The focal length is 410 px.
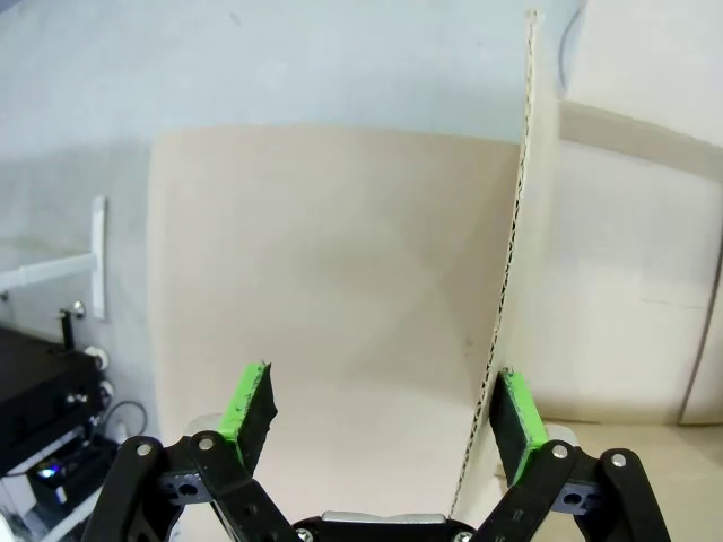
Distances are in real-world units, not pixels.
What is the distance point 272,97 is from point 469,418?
112.7cm

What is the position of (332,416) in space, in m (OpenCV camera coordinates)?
(-0.028, 0.132, 0.375)

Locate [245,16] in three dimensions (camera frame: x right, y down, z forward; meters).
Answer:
(-0.387, -0.871, 1.140)

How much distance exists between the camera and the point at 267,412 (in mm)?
133

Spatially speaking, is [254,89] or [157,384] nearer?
[157,384]

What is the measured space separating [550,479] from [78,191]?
5.870ft

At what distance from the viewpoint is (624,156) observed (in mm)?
291

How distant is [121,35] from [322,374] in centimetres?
163.9

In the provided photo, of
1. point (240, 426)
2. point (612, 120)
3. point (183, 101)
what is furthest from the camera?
point (183, 101)

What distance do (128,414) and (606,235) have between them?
1.738 meters

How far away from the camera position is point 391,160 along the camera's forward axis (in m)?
0.331

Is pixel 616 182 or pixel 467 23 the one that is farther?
pixel 467 23

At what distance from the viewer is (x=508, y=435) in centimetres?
11.8

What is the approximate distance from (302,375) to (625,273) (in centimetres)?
30.8

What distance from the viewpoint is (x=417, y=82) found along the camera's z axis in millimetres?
1077

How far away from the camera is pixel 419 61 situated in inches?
41.97

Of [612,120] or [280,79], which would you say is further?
[280,79]

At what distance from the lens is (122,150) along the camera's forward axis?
1296 mm

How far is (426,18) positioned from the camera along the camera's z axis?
3.411 ft

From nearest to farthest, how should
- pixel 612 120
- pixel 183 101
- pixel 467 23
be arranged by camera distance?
pixel 612 120 → pixel 467 23 → pixel 183 101

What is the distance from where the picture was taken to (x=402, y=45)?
42.03 inches

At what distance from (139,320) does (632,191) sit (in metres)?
1.536

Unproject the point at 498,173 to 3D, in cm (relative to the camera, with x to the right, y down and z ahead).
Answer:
(11.3, -8.6, 31.8)
